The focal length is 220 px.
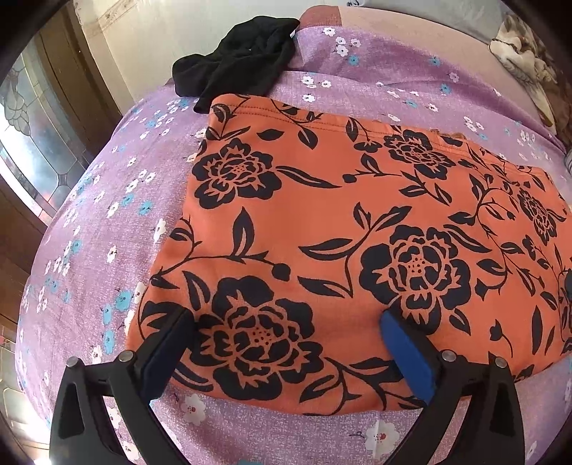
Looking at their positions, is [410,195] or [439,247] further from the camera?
[410,195]

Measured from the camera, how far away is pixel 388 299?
10.8 cm

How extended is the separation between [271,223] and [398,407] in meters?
0.134

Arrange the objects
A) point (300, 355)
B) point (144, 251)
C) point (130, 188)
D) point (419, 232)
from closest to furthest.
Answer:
point (300, 355) → point (419, 232) → point (144, 251) → point (130, 188)

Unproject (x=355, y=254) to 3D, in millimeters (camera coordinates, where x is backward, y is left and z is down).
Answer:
(-125, -42, 5)

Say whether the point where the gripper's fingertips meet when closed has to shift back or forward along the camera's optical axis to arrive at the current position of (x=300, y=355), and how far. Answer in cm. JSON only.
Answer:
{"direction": "back", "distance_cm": 2.9}

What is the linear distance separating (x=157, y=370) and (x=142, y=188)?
0.250m

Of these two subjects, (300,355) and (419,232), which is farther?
(419,232)

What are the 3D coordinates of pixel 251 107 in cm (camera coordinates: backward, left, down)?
(-17.4, 3.1, -12.9)

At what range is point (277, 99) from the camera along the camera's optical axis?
305 mm

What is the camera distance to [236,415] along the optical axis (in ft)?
0.329

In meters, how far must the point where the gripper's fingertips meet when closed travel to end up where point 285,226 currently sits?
0.047

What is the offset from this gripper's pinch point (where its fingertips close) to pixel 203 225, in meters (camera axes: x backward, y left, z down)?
(-0.010, 0.055, -0.049)

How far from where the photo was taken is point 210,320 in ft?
0.362

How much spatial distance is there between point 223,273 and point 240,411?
0.086 meters

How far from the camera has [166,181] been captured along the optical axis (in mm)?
229

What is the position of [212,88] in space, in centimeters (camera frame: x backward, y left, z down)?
(-30.1, 12.8, -28.0)

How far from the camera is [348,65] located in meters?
0.316

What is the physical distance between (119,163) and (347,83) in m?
0.438

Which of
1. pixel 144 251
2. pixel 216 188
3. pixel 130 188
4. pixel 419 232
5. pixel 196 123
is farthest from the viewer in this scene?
pixel 196 123

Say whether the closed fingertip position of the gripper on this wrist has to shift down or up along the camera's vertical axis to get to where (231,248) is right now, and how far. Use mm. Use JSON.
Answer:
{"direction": "up", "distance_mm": 33}

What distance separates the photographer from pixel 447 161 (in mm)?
165

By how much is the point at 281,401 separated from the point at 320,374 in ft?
0.079

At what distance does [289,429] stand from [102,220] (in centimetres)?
31.8

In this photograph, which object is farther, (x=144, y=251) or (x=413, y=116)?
(x=413, y=116)

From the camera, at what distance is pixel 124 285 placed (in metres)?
0.161

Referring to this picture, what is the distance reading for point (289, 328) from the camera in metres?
0.109
